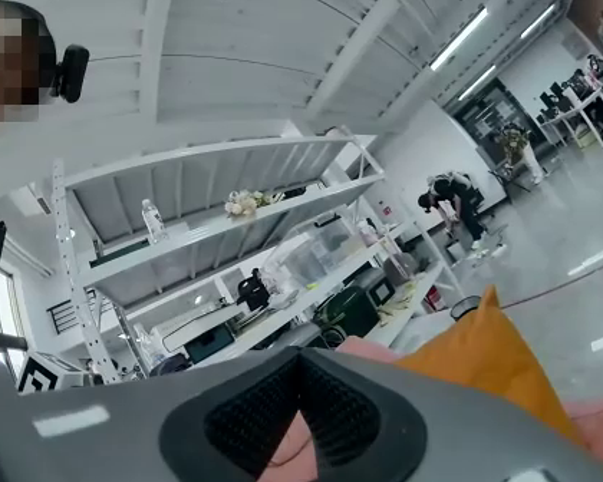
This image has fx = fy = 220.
[request] Pixel (226, 333) further away than pixel (279, 132)?
[reply] Nope.
[request] Depth estimate for pixel (467, 248), please. (in feet) Number only.
[reply] 9.3
[request] Pixel (165, 372) vs pixel (399, 104): is the first one nearer the camera?
[reply] Yep.
